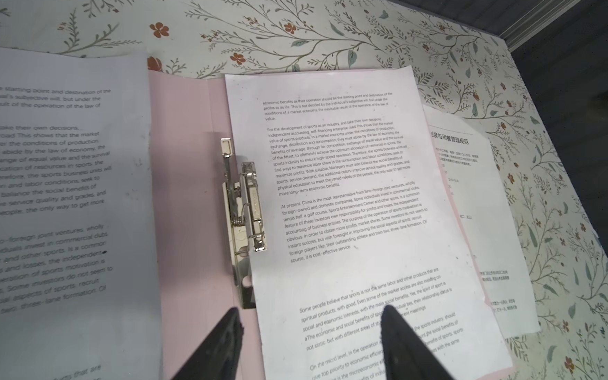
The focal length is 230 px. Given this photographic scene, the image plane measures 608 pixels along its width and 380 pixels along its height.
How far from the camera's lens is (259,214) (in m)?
0.187

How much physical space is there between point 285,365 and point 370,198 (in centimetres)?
15.0

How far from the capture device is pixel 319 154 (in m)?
0.230

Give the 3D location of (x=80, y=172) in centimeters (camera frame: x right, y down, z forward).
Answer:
(-16.3, -1.2, 17.4)

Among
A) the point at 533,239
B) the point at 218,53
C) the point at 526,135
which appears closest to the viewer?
the point at 218,53

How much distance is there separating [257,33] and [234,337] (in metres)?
0.291

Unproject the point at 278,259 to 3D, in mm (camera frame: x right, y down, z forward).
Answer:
(-21, 54, 197)

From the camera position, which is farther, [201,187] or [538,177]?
[538,177]

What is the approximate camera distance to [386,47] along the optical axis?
35.9 cm

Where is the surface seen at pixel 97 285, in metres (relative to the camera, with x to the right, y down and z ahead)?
(-0.137, 0.060, 0.159)

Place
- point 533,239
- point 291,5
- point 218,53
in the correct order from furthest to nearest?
1. point 533,239
2. point 291,5
3. point 218,53

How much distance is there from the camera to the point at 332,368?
0.599 ft

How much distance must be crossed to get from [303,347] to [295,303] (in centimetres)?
3.0

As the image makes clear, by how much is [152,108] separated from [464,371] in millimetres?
342

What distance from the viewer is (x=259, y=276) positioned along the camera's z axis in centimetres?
19.0

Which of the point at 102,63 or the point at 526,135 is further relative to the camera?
the point at 526,135

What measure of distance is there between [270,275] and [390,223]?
12.2 centimetres

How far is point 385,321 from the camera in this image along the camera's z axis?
0.088m

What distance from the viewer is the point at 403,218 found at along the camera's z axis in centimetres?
22.8

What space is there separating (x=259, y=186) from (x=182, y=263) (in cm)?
8.2

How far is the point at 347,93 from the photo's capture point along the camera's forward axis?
0.818 feet

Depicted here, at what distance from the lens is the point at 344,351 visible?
187 millimetres
